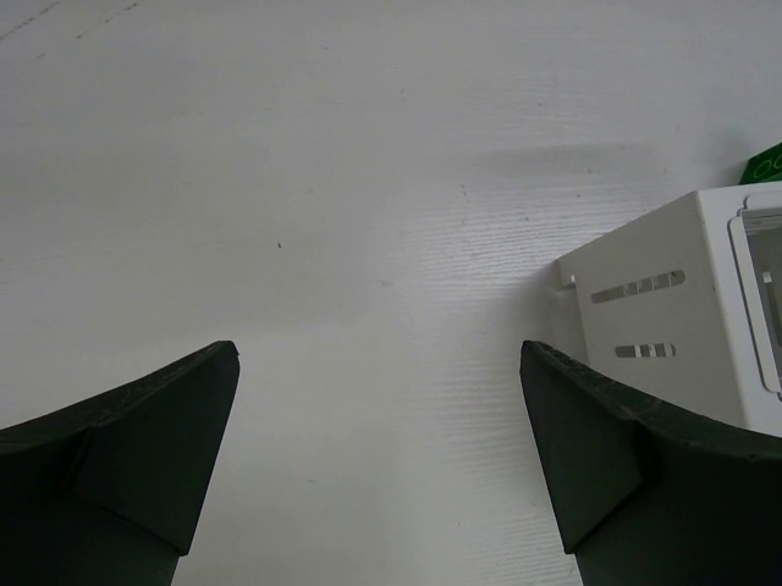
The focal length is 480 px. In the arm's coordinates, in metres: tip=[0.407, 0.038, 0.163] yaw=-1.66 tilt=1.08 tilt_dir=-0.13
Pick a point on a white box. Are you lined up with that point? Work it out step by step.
White box: pixel (679, 287)
Spot straight below the gripper: (367, 370)
Offset right in the image ~ 0.126 m
Offset up in the image ~ 0.028 m
Image right, in the arm's axes = (cos(yaw), sin(yaw)) = (cos(-1.66), sin(-1.66)) = (-0.089, -0.996)
Image up, in the arm's axes = (-sin(yaw), cos(yaw)) = (0.996, -0.089)
Move = offset right * image right + offset up * image up = 0.126 * (-0.089, -0.996) + 0.028 * (0.996, -0.089) = (0.017, -0.128) m
Goal = tip + move = (0.407, 0.038) + (0.017, -0.128) = (0.424, -0.090) m
Distance to move = sqrt(0.017**2 + (-0.128)**2) = 0.129 m
Lined up (within 0.02 m)? 0.129 >= 0.02, so no
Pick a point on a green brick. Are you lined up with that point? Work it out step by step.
Green brick: pixel (764, 167)
Spot straight below the gripper: (367, 370)
Offset right in the image ~ 0.268 m
Offset up in the image ~ 0.133 m
Image right, in the arm's axes = (cos(yaw), sin(yaw)) = (cos(-1.66), sin(-1.66)) = (-0.089, -0.996)
Image up, in the arm's axes = (-sin(yaw), cos(yaw)) = (0.996, -0.089)
Move = offset right * image right + offset up * image up = 0.268 * (-0.089, -0.996) + 0.133 * (0.996, -0.089) = (0.109, -0.279) m
Goal = tip + move = (0.407, 0.038) + (0.109, -0.279) = (0.516, -0.241) m
Distance to move = sqrt(0.109**2 + (-0.279)**2) = 0.300 m
Lined up (within 0.02 m)? 0.300 >= 0.02, so no
